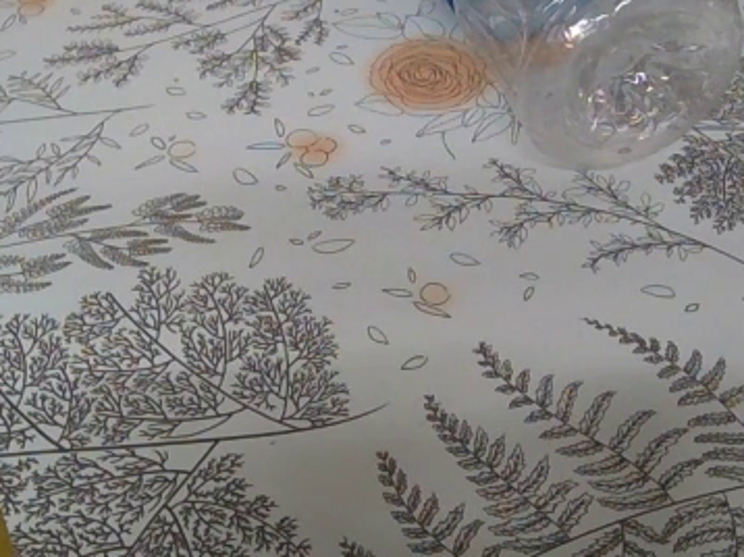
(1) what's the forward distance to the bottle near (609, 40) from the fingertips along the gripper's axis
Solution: 148 mm ahead.
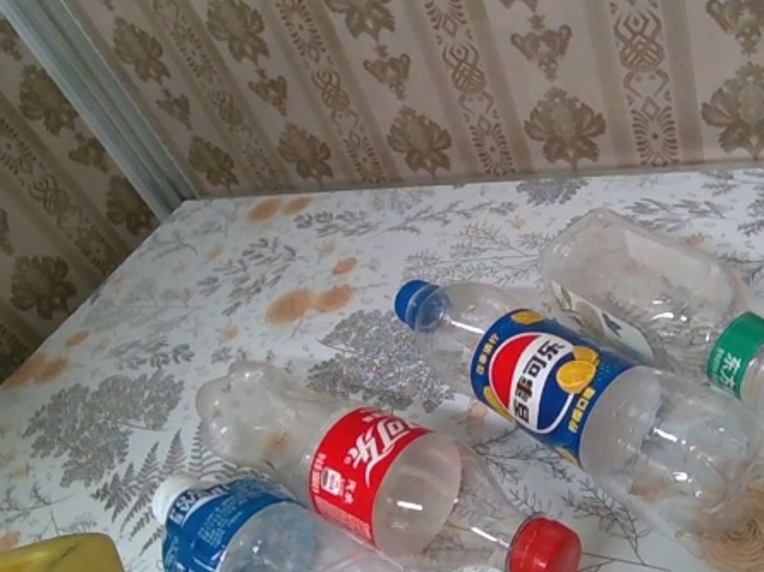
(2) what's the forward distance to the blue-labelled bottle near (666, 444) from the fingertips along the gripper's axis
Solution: 150 mm ahead.
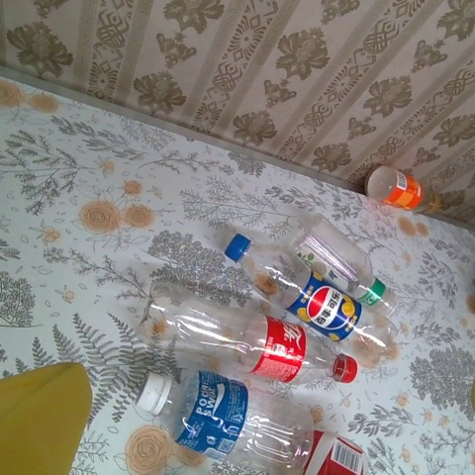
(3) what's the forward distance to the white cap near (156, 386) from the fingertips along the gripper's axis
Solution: 167 mm ahead.
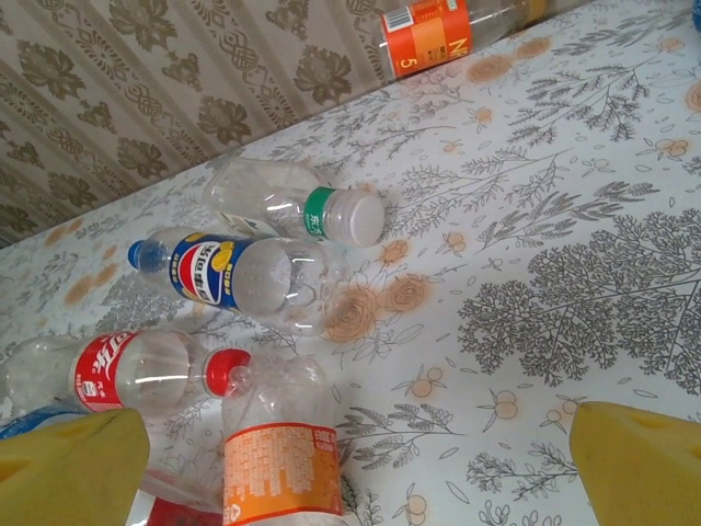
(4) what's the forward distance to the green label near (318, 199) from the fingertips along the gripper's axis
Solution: 231 mm ahead.
